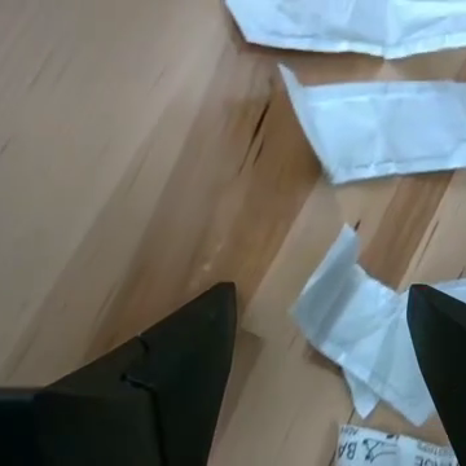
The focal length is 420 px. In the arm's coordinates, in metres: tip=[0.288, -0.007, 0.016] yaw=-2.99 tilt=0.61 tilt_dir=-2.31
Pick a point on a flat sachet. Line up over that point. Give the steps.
Flat sachet: pixel (382, 127)
Going straight down, the gripper lands at: (305, 305)
Error right in the image ≈ 0.021 m
Error up in the image ≈ 0.050 m
Image right, in the arm's axes = (cos(yaw), sin(yaw)) = (cos(-2.99), sin(-2.99)) = (-0.989, -0.151)
Image up, in the arm's axes = (-sin(yaw), cos(yaw)) = (0.151, -0.989)
Move = error right × image right + error up × image up = 0.021 × (-0.989, -0.151) + 0.050 × (0.151, -0.989) = (-0.013, -0.053) m
Target = tip + move = (0.288, -0.007) + (-0.013, -0.053) = (0.275, -0.060) m
Distance to move = √((-0.013)² + (-0.053)²) = 0.055 m
Lined up before moving (within 0.02 m)? 0.055 ≥ 0.02, so no
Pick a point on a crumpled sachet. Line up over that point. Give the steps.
Crumpled sachet: pixel (387, 322)
Going straight down, the gripper lands at: (305, 305)
Error right in the image ≈ 0.026 m
Error up in the image ≈ -0.007 m
Image right, in the arm's axes = (cos(yaw), sin(yaw)) = (cos(-2.99), sin(-2.99)) = (-0.989, -0.151)
Image up, in the arm's axes = (-sin(yaw), cos(yaw)) = (0.151, -0.989)
Move = error right × image right + error up × image up = 0.026 × (-0.989, -0.151) + (-0.007) × (0.151, -0.989) = (-0.027, 0.003) m
Target = tip + move = (0.288, -0.007) + (-0.027, 0.003) = (0.261, -0.004) m
Distance to move = √((-0.027)² + 0.003²) = 0.027 m
Lined up before moving (within 0.02 m)? 0.027 ≥ 0.02, so no
